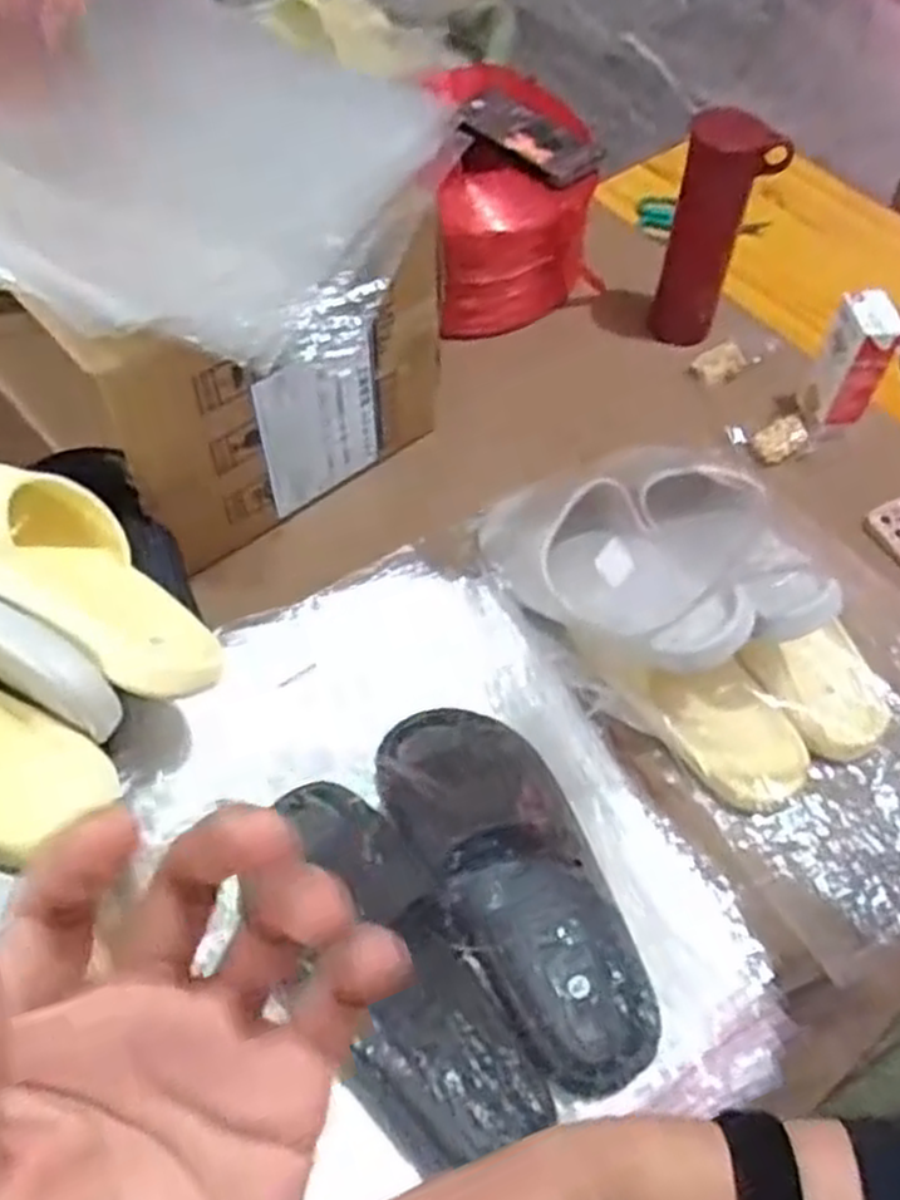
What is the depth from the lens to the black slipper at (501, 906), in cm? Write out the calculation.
Edges: (421, 712), (630, 1082)
True span across the line of sight ≈ 27.1 cm
Apparent span = √((630 − 421)² + (1082 − 712)²) = 425 px
Focal length ≈ 980 px
Distance from the camera = focal length × true span ÷ apparent span = 980 × 27.1 ÷ 425 = 62.5 cm
